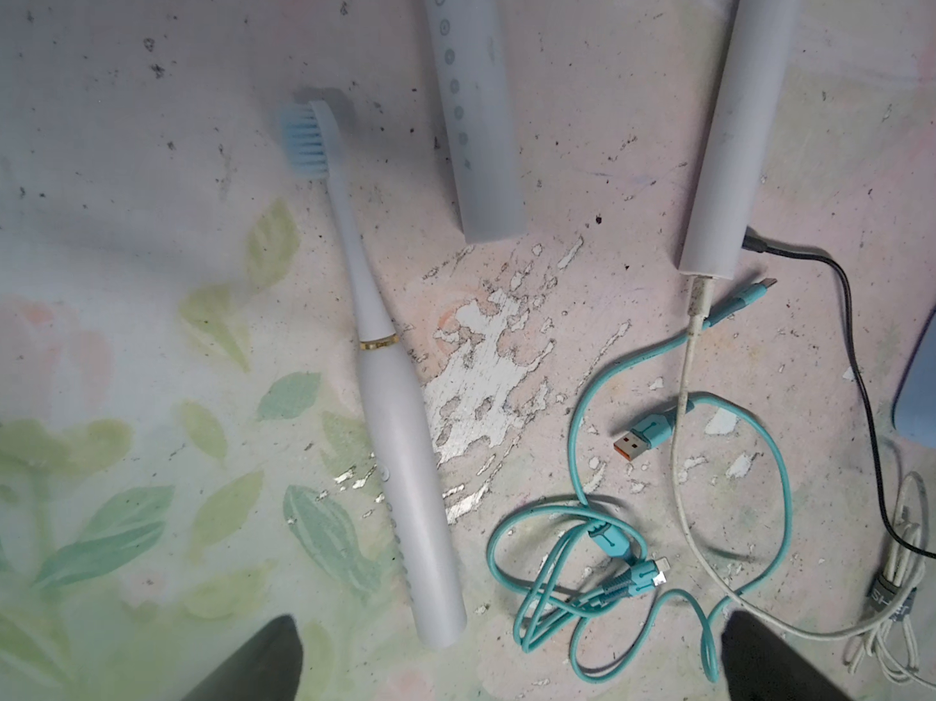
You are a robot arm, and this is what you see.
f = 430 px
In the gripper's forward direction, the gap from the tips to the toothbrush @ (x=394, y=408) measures 0.079 meters.
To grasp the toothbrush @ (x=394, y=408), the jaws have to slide left.
